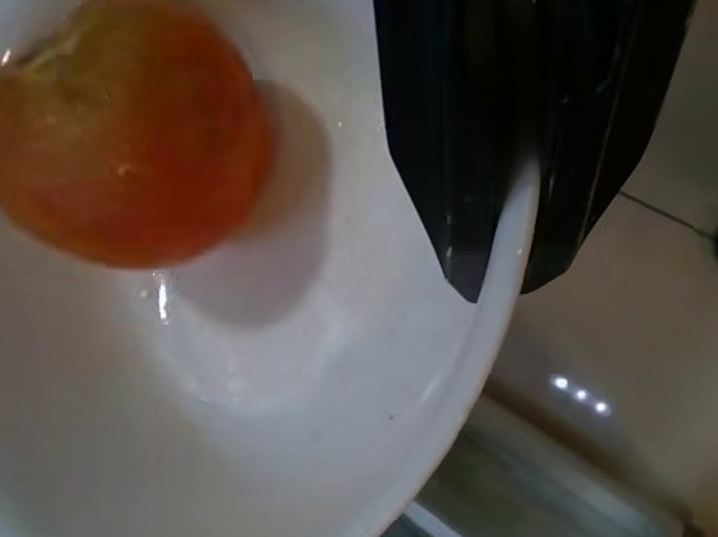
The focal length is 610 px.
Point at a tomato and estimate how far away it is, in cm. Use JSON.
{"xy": [110, 127], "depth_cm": 10.7}
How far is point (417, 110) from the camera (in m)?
0.07
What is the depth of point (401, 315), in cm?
12.6
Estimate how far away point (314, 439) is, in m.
0.13
